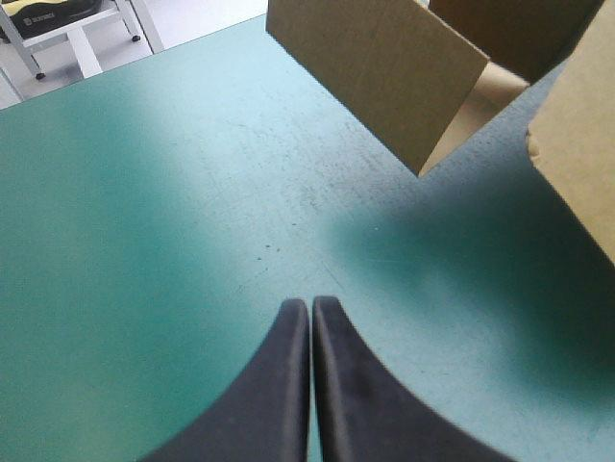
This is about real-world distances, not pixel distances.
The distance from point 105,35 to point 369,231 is 297.7cm.
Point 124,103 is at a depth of 60.7cm.
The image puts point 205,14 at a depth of 276.1cm.
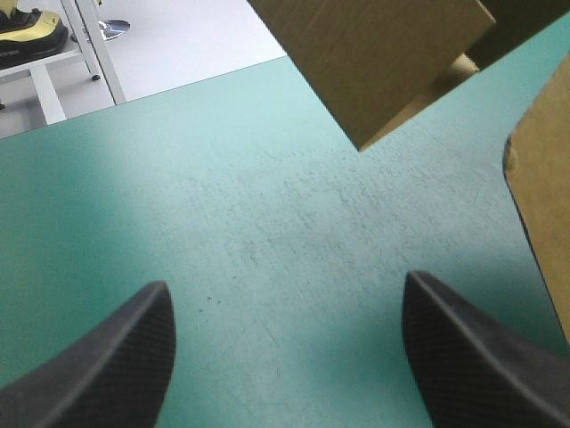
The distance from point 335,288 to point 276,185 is 16.1cm.
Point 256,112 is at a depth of 64.6cm.
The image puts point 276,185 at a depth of 51.1cm.
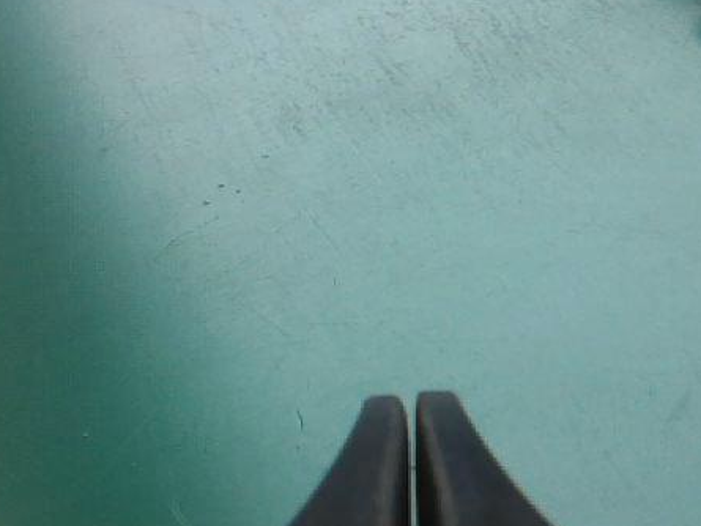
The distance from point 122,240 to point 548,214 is 20.8cm.
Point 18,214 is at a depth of 41.4cm.
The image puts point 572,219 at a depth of 36.5cm.
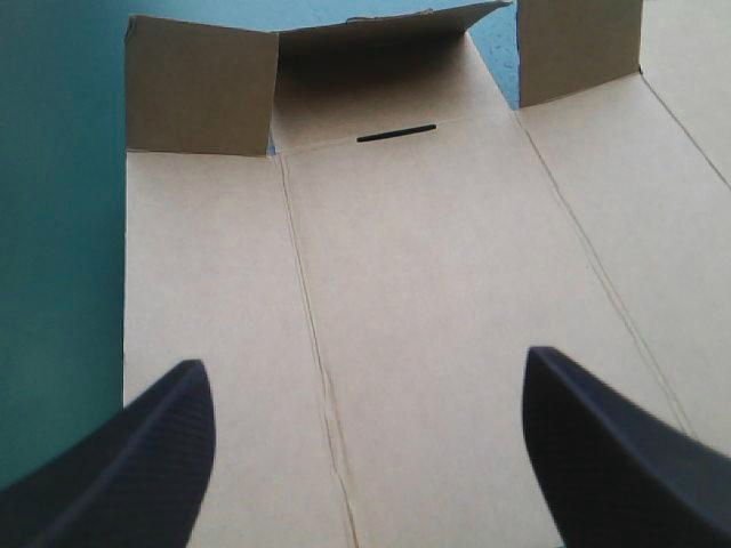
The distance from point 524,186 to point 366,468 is 21.5cm.
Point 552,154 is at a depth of 40.6cm.
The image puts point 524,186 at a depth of 39.0cm.
